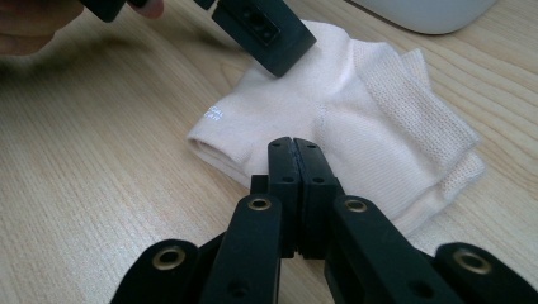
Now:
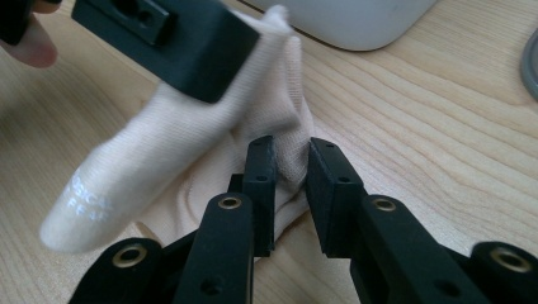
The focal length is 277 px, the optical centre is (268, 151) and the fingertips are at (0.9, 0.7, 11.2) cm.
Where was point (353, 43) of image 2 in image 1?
[423, 27]
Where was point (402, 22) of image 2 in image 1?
[471, 11]
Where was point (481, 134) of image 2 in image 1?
out of view
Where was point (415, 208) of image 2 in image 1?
[491, 177]
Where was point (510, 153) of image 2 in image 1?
out of view
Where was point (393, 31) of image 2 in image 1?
[462, 19]
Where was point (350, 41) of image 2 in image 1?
[421, 25]
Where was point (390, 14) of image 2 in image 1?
[459, 4]
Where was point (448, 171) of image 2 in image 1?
[521, 147]
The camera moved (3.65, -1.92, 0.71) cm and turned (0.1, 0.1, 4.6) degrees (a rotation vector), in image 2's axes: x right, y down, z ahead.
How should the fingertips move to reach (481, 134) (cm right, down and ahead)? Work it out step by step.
Match in image 1: out of view, so can't triangulate
Depth by eye ≈ 12.2 cm
Right of the camera = (x - centre x) × depth / focal length = (481 - 268) × 12.2 / 277 = 9.4 cm
Down from the camera = (y - centre y) × depth / focal length = (134 - 151) × 12.2 / 277 = -0.7 cm
Offset = (right, down, depth) - fingertips = (9.4, -0.7, 12.2) - (0.9, 0.7, 11.2) = (8.5, -1.4, 1.0) cm
Is that point where the fingertips would close? no
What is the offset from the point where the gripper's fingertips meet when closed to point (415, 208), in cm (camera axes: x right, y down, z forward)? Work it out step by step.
Match in image 1: (491, 177)
Lens distortion: small
Without the rotation = (491, 177) rotated by (-0.1, -0.1, -4.6) degrees = (492, 160)
Parallax in x = 492 - 415 = 77 px
Pixels from centre = 492 - 268 = 224 px
Depth = (focal length × move right - pixels from centre × move ahead) / parallax = (277 × 3.65 - 224 × 0.71) / 77 = (1011.05 - 159.04) / 77 = 852.01 / 77 = 11.1 cm
Right of the camera = (x - centre x) × depth / focal length = (415 - 268) × 11.1 / 277 = 5.9 cm
Down from the camera = (y - centre y) × depth / focal length = (208 - 151) × 11.1 / 277 = 2.3 cm
Offset = (right, down, depth) - fingertips = (5.9, 2.3, 11.1) - (0.9, 0.7, 11.2) = (5.0, 1.6, -0.1) cm
Is that point where the fingertips would close? no
